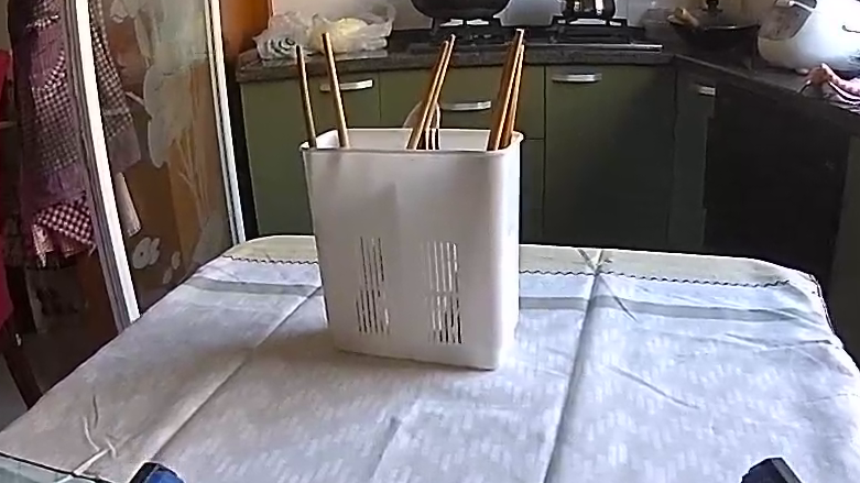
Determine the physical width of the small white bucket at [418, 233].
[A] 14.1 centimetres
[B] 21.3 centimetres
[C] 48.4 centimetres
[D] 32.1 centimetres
A
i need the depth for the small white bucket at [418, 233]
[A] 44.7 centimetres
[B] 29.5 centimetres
A
